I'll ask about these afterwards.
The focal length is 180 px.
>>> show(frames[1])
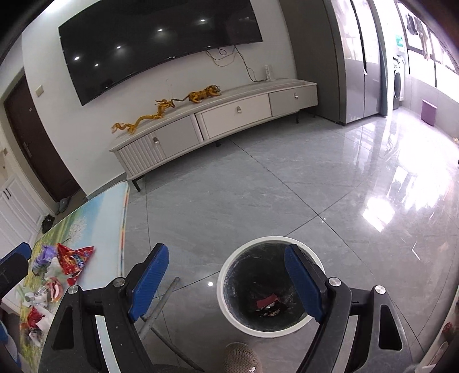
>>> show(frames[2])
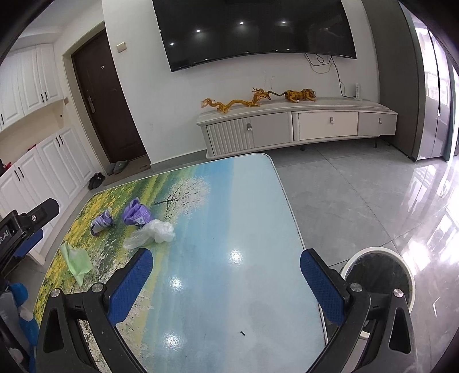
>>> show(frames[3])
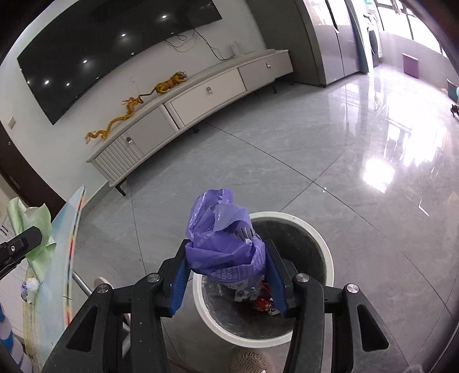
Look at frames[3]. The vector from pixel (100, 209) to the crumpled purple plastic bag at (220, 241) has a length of 1558 mm.
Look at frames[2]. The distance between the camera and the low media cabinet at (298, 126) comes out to 1100 mm.
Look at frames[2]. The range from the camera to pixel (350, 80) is 1036 mm.
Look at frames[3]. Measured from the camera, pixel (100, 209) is 1229 mm away.
